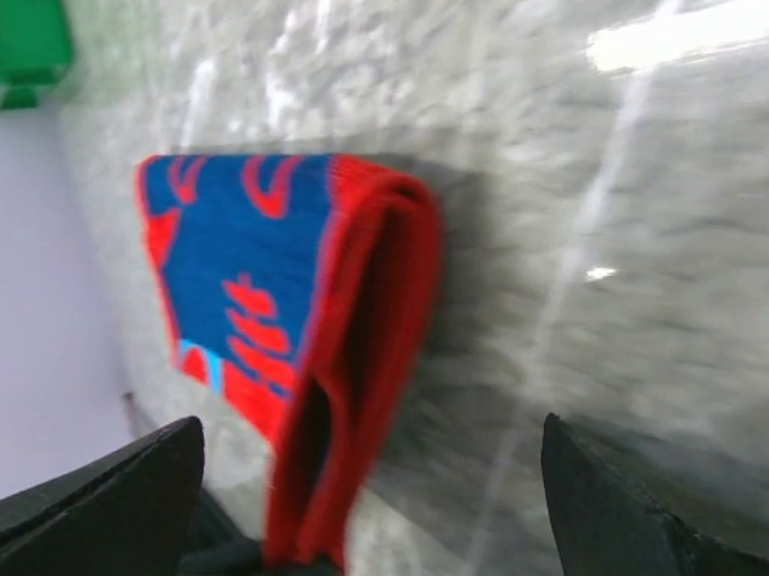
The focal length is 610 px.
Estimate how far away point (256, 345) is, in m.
0.26
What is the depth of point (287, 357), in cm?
23.6
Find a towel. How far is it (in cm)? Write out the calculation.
Position in the image: (296, 262)
Edges: (288, 157), (288, 562)
Size in the image = 562 - 157 = 405 px
Physical size: about 12.6 cm
Depth = focal length * physical size / size in the image = 610 * 12.6 / 405 = 19.0 cm
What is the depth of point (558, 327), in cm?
13.9
